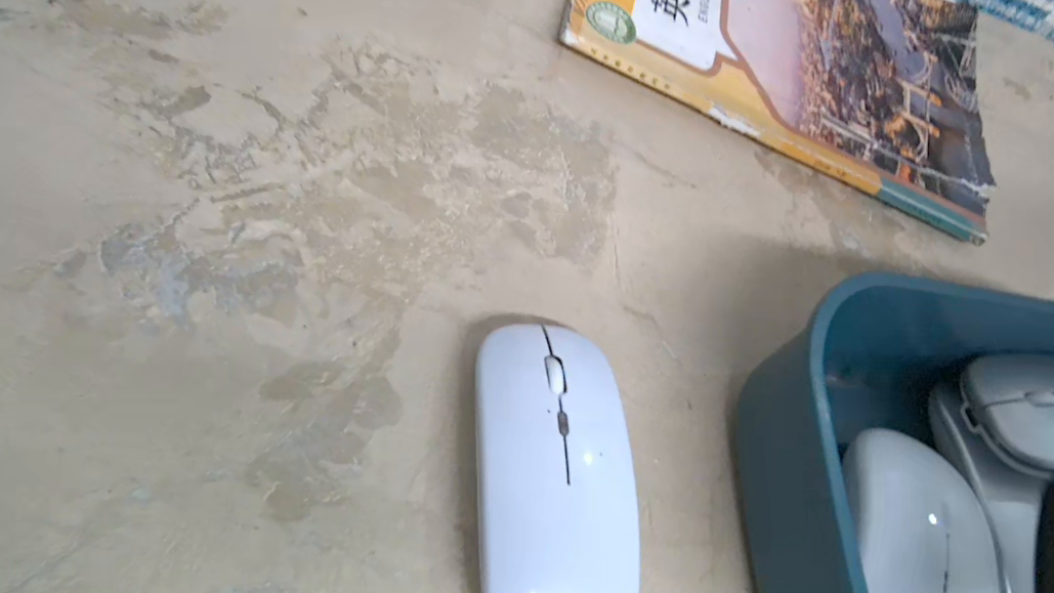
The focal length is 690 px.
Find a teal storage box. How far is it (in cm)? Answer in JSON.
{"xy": [892, 333], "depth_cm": 28.8}
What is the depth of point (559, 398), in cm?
24.1
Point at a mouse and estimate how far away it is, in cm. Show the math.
Location: (557, 474)
Edges: (479, 497), (636, 494)
Size in pixels = √((636 − 479)² + (497 − 494)²) = 157 px
Real size ≈ 5.4 cm
Depth = focal length × real size / size in pixels = 690 × 5.4 / 157 = 23.7 cm
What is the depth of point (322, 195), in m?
0.271
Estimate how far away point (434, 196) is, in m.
0.287
